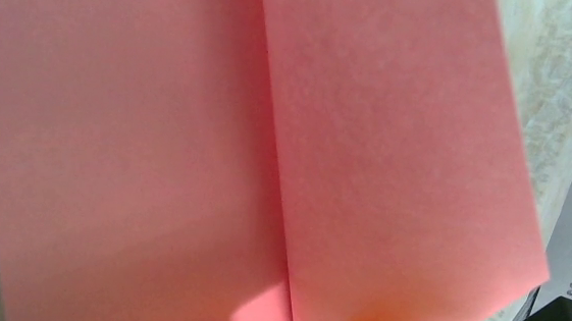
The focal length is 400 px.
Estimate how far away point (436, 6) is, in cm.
6.6
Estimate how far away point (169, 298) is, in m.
0.07
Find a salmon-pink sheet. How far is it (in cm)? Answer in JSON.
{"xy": [127, 115], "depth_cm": 5.6}
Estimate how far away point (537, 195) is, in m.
0.34
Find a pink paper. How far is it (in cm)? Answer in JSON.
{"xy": [413, 239], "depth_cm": 8.2}
